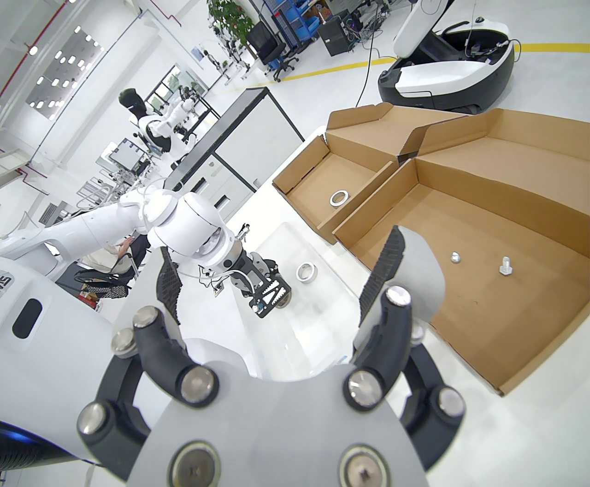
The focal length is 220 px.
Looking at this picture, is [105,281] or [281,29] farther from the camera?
[281,29]

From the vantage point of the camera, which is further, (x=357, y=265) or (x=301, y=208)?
(x=301, y=208)

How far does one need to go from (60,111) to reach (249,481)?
748.9cm

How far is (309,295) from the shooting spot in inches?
18.83

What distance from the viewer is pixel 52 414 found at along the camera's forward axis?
27.5cm

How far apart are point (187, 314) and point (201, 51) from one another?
542.9cm

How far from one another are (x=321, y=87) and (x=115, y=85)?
4.937 m

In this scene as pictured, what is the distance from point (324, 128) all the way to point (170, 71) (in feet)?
19.422

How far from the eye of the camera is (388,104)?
27.86 inches

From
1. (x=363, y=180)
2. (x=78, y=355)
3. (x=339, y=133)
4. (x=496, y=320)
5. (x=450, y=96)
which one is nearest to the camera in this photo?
(x=496, y=320)

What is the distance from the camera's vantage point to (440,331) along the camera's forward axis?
302mm

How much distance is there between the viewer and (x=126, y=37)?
14.681ft

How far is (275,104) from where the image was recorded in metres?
0.949

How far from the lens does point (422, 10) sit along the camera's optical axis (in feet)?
3.304

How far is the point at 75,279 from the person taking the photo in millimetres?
2023

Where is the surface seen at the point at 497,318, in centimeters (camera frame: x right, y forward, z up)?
(28.2, 26.9, -10.8)

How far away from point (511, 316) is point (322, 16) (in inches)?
219.51

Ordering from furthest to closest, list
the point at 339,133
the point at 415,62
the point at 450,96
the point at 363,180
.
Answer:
1. the point at 415,62
2. the point at 450,96
3. the point at 339,133
4. the point at 363,180

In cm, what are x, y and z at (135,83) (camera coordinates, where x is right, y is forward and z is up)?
(-339.9, 488.3, 352.5)

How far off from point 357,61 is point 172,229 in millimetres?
3402

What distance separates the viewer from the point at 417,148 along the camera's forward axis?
0.433 m

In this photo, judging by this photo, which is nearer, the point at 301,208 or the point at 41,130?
the point at 301,208

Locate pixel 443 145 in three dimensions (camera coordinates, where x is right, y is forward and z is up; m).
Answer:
(0.315, 0.415, 0.180)
